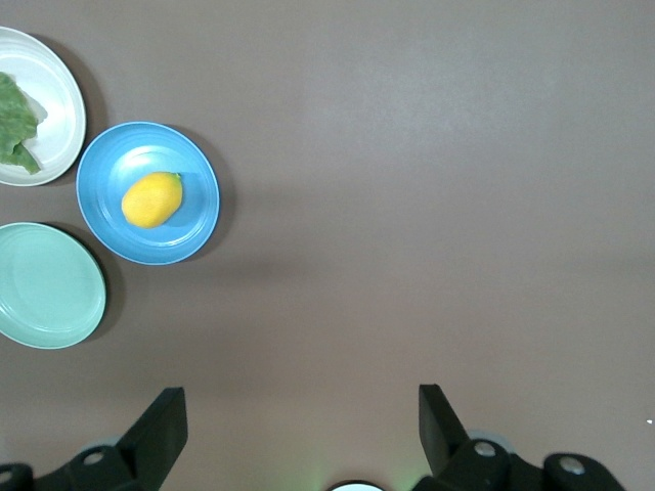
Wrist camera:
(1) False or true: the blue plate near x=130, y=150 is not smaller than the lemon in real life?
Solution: True
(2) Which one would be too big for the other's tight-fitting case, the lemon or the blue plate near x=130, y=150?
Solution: The blue plate
